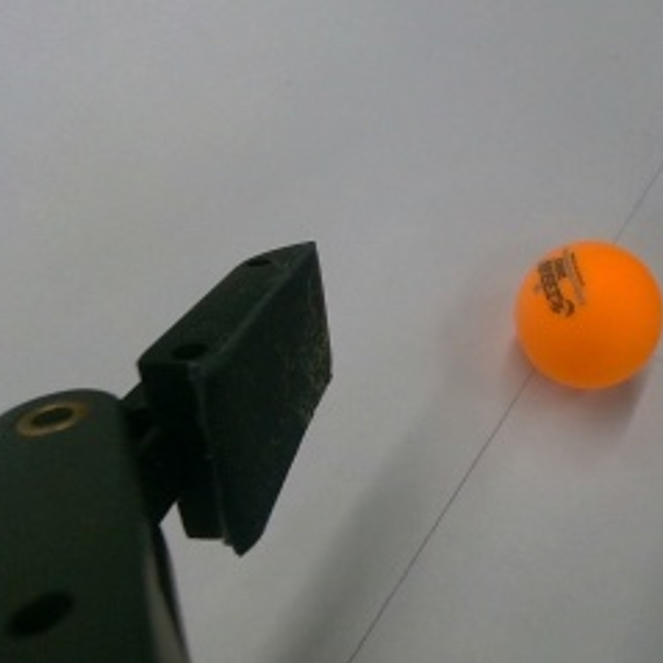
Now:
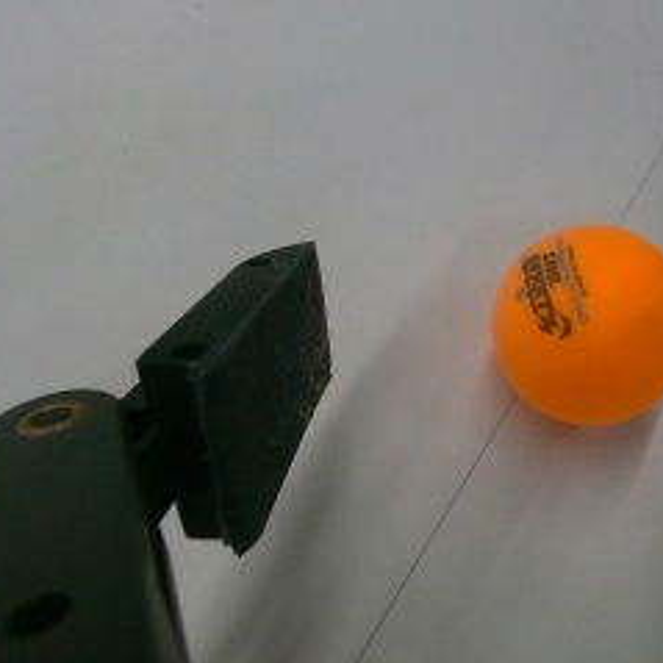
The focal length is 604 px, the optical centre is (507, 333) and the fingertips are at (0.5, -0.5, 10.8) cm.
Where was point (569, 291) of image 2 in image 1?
[572, 282]
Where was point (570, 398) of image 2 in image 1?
[573, 362]
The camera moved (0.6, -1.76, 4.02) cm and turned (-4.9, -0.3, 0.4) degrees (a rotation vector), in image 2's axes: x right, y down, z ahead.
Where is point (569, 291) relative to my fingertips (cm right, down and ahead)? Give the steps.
Match in image 1: (572, 282)
Lens distortion: small
Without the rotation = (572, 282) rotated by (4.9, 0.3, -0.4) degrees = (575, 229)
Parallax in y = 229 - 291 = -62 px
Pixels from centre = 229 - 333 = -104 px
Depth = (focal length * move down - pixels from centre * move ahead) / parallax = (604 * (-1.76) - (-104) * 4.02) / (-62) = (-1063.04 - (-418.08)) / (-62) = -644.96 / (-62) = 10.4 cm
Right of the camera = (x - centre x) * depth / focal length = (569 - 507) * 10.4 / 604 = 1.1 cm
Down from the camera = (y - centre y) * depth / focal length = (291 - 333) * 10.4 / 604 = -0.7 cm
From the fingertips = (right, down, depth) - fingertips = (1.1, -0.7, 10.4) - (0.5, -0.5, 10.8) = (0.6, -0.2, -0.4) cm
Between the fingers? yes
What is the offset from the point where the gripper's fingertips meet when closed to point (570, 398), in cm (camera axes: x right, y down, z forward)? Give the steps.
Match in image 1: (573, 362)
Lens distortion: small
Without the rotation = (573, 362) rotated by (4.9, 0.3, -0.4) degrees = (576, 310)
Parallax in y = 310 - 398 = -88 px
Pixels from centre = 310 - 333 = -23 px
Depth = (focal length * move down - pixels from centre * move ahead) / parallax = (604 * (-1.76) - (-23) * 4.02) / (-88) = (-1063.04 - (-92.46)) / (-88) = -970.58 / (-88) = 11.0 cm
Right of the camera = (x - centre x) * depth / focal length = (570 - 507) * 11.0 / 604 = 1.1 cm
Down from the camera = (y - centre y) * depth / focal length = (398 - 333) * 11.0 / 604 = 1.2 cm
From the fingertips = (right, down, depth) - fingertips = (1.1, 1.2, 11.0) - (0.5, -0.5, 10.8) = (0.6, 1.7, 0.2) cm
Between the fingers? maybe
